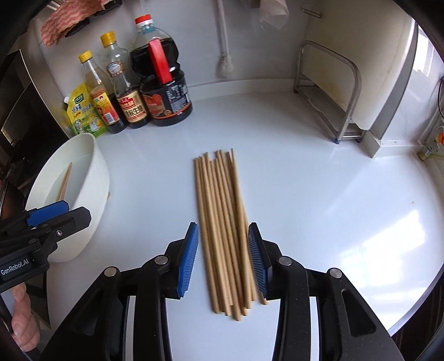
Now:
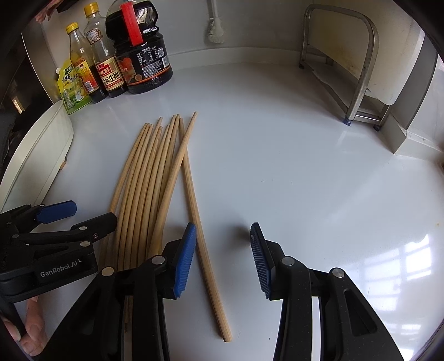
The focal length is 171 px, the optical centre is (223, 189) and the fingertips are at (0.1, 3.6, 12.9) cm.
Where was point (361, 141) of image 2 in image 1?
[346, 153]
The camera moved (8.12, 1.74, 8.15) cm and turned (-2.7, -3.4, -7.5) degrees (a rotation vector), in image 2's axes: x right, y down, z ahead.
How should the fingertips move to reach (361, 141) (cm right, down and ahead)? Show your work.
In image 1: (346, 153)
Lens distortion: too large to triangulate
Depth ~ 16.7 cm
Right of the camera ~ 18.5 cm
Down from the camera ~ -6.4 cm
From the fingertips = (right, down, depth) - fingertips = (18.5, -6.4, 16.7) - (0.1, 3.6, 12.9) = (18.4, -10.0, 3.8) cm
Between the fingers? no
